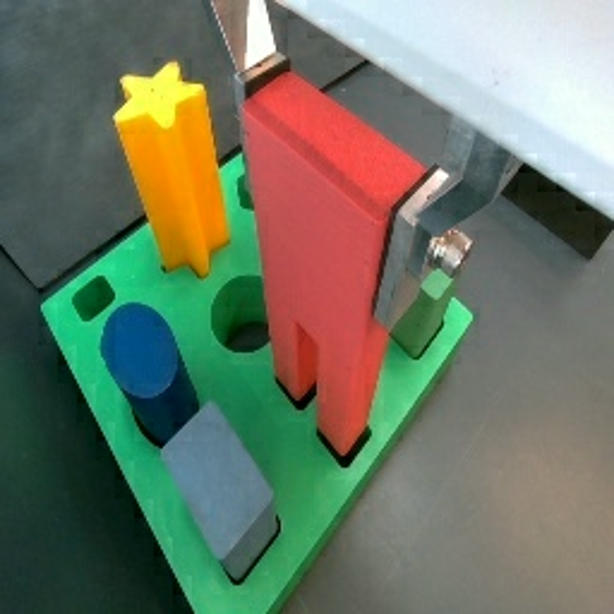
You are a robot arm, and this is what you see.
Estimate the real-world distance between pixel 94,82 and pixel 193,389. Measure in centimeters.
26.4 centimeters
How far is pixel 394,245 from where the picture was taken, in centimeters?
11.6 centimeters
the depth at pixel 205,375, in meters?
0.254 meters
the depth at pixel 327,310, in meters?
0.159 meters
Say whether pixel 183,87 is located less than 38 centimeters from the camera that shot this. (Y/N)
Y
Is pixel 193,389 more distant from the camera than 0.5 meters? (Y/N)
N
